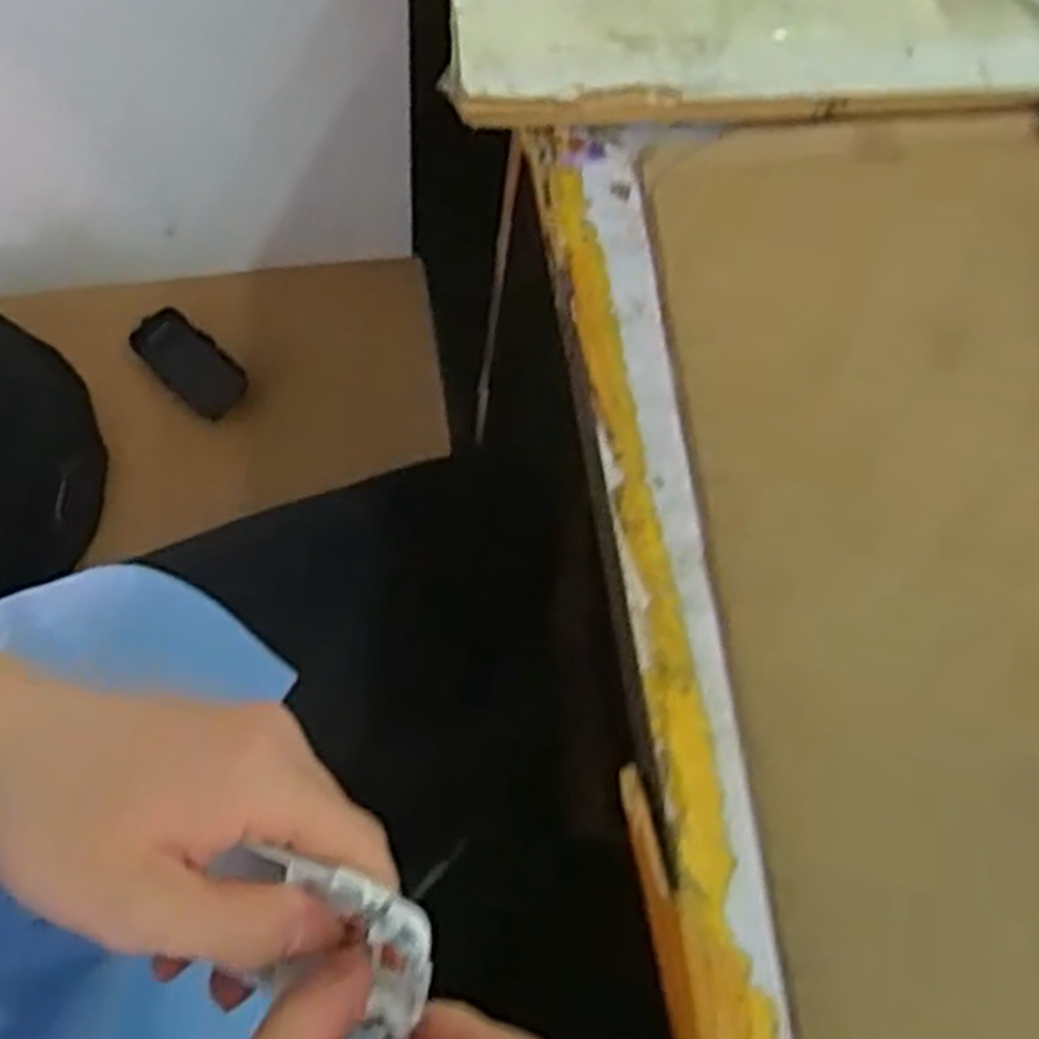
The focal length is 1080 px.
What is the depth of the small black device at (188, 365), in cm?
91.7
